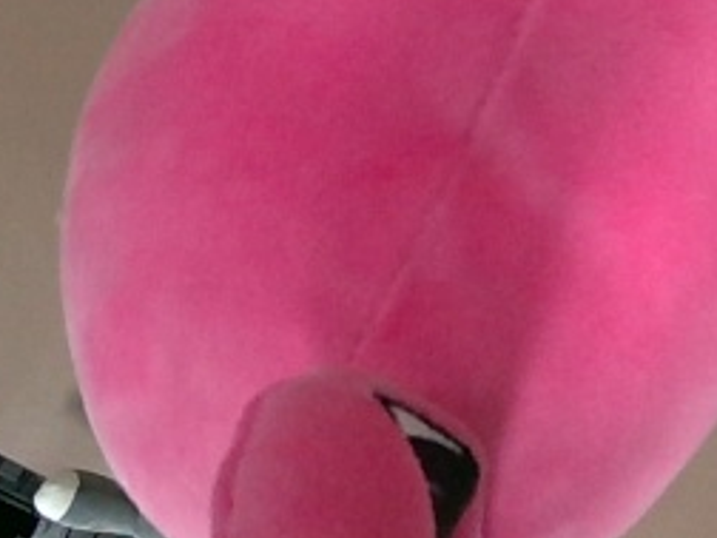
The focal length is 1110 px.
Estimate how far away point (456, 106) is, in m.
0.181
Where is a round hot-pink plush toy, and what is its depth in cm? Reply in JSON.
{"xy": [459, 135], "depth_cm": 18.0}
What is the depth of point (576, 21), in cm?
18.7
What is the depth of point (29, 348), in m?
1.089
